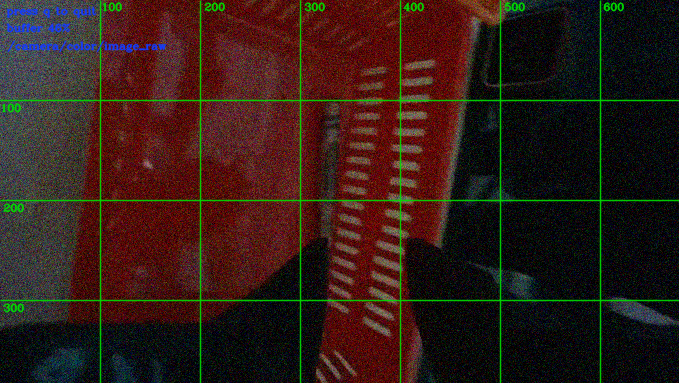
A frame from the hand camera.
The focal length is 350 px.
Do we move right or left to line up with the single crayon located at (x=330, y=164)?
The answer is left.
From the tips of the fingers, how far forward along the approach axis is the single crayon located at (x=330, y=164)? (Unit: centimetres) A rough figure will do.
Something like 6 cm.
